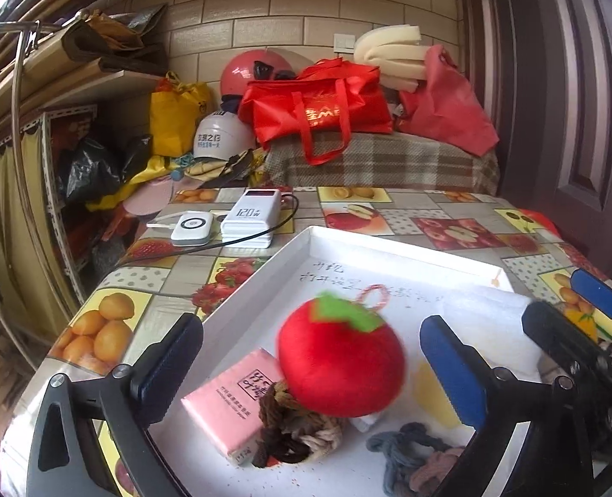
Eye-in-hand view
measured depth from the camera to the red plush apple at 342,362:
3.9 inches.
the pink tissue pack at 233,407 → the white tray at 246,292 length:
4.2 inches.
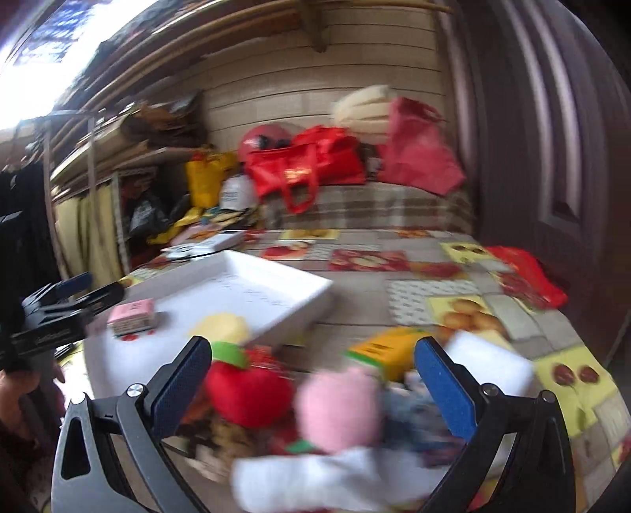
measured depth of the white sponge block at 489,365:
6.1 inches.
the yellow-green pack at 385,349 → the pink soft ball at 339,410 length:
3.1 inches.
